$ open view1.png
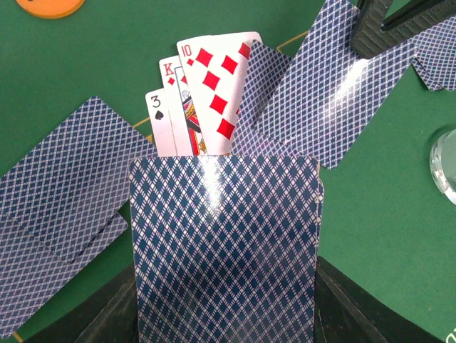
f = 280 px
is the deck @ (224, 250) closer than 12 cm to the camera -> yes
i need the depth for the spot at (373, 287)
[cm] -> 17.4
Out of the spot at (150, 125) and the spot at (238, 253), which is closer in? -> spot at (238, 253)
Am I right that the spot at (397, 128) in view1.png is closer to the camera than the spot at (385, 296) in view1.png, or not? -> no
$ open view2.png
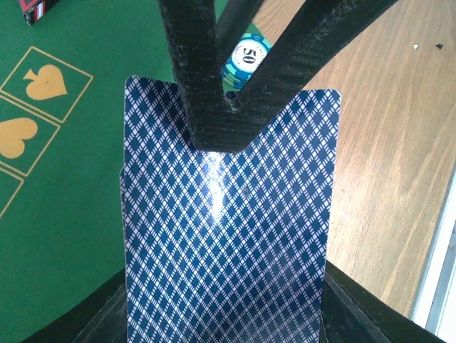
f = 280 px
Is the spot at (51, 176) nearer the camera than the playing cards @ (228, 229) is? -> no
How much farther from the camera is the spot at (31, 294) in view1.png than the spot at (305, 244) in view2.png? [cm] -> 7.3
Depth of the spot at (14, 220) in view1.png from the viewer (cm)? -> 16.1
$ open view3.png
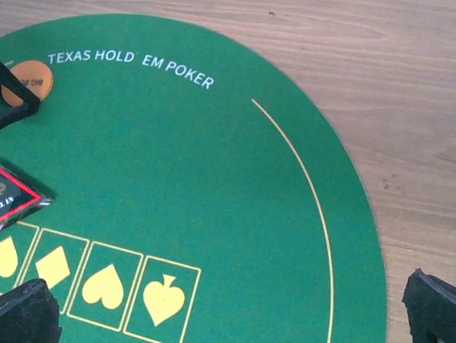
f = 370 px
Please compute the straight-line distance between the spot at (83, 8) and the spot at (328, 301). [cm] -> 35.0
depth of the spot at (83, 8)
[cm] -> 37.0
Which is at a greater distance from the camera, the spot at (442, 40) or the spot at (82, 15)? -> spot at (82, 15)
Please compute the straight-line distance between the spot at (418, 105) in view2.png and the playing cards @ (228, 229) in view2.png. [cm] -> 23.2
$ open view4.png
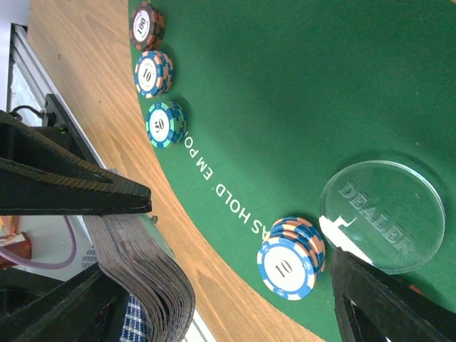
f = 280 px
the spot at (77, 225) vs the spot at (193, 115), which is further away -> spot at (77, 225)
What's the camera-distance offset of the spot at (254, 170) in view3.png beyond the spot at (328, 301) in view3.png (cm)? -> 3.8
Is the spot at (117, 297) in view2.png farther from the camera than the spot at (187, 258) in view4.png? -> no
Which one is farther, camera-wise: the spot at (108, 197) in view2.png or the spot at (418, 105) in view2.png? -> spot at (418, 105) in view2.png
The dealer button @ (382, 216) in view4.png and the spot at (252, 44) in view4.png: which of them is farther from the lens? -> spot at (252, 44) in view4.png
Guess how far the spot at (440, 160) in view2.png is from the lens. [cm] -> 22.2
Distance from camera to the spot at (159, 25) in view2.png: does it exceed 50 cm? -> no
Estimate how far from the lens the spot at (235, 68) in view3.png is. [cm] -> 32.2
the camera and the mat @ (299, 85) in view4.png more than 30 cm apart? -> no
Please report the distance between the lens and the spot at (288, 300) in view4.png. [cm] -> 19.7
